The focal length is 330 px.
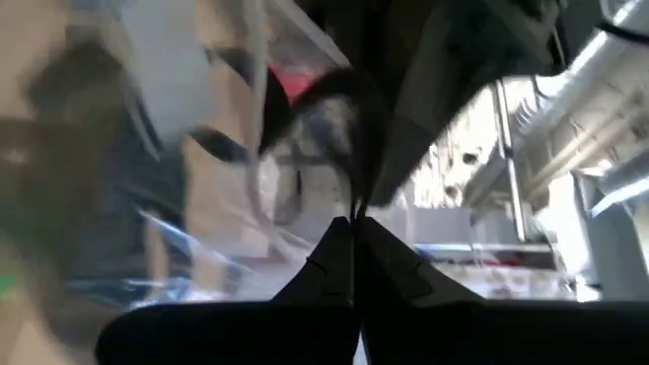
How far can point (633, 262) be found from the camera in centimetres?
303.7

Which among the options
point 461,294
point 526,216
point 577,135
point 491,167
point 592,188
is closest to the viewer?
point 461,294

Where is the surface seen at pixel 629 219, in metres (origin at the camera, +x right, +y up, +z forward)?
(2.960, -0.371, 3.171)

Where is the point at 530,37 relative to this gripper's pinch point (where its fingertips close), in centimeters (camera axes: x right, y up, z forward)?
(5.9, 6.7, 0.1)

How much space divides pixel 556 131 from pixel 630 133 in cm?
86.8

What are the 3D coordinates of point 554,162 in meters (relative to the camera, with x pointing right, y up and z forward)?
(2.887, 0.232, 4.104)

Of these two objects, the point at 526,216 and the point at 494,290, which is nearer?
the point at 494,290

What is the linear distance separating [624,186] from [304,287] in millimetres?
4129

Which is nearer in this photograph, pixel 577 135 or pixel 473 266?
pixel 473 266

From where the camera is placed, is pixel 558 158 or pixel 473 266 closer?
pixel 473 266

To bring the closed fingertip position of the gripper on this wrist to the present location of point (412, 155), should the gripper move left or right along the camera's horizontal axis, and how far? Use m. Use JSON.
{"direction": "right", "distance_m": 0.024}

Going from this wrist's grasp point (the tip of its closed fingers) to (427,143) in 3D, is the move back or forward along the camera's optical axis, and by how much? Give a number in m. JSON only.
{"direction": "forward", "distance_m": 0.020}

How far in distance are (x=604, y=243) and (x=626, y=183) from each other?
612mm

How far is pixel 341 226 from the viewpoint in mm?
96

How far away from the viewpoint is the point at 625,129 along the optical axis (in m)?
3.357

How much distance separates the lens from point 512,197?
173.92 inches

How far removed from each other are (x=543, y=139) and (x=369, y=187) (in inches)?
197.74

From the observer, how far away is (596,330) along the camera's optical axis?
3.6cm

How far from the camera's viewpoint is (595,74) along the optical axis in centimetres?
363.4

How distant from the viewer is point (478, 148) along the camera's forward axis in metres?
4.625

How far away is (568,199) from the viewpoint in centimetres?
364.3

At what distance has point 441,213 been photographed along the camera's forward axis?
4.519 m

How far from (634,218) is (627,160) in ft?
1.836

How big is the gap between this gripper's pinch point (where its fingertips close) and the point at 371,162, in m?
0.031

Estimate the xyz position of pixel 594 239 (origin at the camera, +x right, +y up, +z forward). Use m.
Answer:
(2.680, -0.579, 3.234)

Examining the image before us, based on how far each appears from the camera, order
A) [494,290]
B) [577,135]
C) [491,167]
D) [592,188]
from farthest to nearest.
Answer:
1. [491,167]
2. [577,135]
3. [592,188]
4. [494,290]

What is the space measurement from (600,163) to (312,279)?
4696mm
